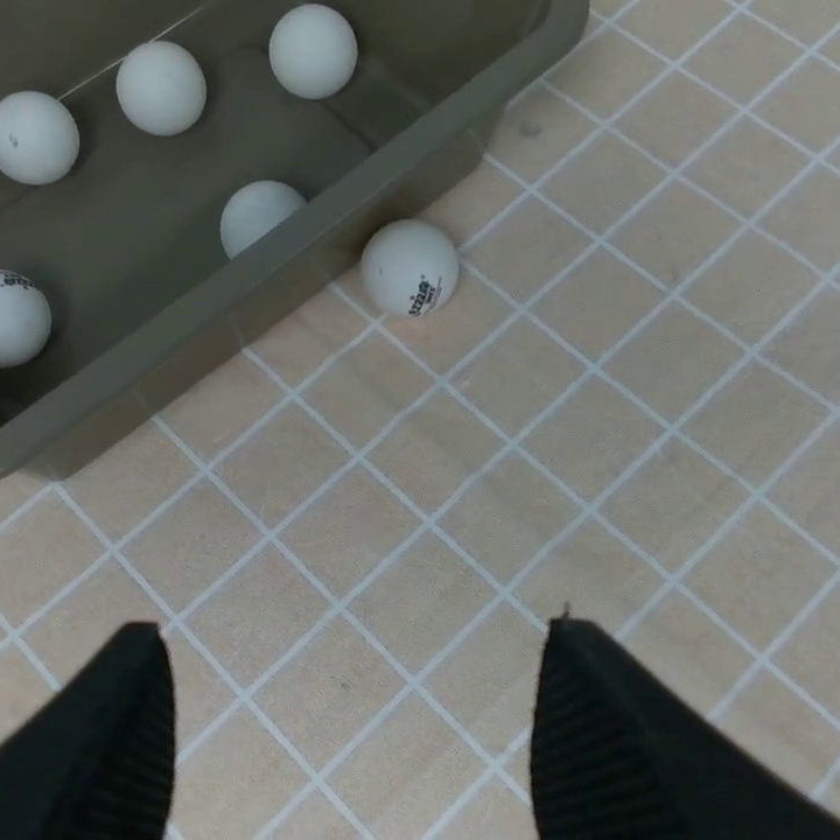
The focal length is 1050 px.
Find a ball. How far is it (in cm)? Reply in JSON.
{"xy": [30, 135], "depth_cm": 45.8}
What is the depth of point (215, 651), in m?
0.39
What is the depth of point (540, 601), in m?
0.39
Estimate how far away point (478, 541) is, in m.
0.40
